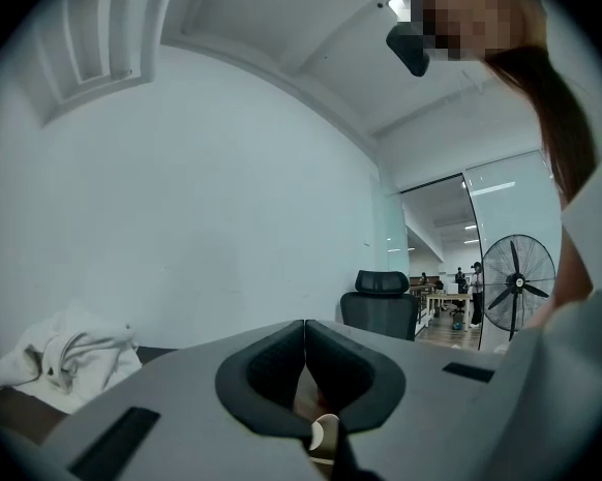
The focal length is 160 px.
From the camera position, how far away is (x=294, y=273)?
2.775 feet

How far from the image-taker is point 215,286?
604mm

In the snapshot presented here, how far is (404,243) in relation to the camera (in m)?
1.85

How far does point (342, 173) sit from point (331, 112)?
118.1cm

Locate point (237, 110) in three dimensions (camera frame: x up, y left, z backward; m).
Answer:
(0.819, 0.399, -0.784)

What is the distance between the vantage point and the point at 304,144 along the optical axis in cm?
107.8

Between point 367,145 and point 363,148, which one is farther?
point 367,145

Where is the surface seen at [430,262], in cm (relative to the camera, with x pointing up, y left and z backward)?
(-70.6, -438.3, -434.1)

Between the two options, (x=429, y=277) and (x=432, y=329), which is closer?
(x=432, y=329)

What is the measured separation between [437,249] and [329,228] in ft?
17.82

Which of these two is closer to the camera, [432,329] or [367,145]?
[367,145]

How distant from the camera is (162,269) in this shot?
1.617 ft

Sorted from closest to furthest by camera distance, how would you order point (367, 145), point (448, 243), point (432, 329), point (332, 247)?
point (332, 247)
point (367, 145)
point (432, 329)
point (448, 243)

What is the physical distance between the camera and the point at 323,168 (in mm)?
1155

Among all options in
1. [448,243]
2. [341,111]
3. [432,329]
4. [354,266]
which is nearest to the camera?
[354,266]

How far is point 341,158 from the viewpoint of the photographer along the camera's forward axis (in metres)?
1.36

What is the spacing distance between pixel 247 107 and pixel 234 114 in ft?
0.47

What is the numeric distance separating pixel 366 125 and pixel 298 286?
286.1cm

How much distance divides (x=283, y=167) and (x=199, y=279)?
0.78m

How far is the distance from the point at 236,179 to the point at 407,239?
2.14 metres

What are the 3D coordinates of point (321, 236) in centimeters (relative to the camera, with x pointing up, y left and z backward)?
(2.8, -13.2, -101.5)

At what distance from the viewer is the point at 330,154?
125.5 cm

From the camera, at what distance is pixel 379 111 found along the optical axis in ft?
6.59
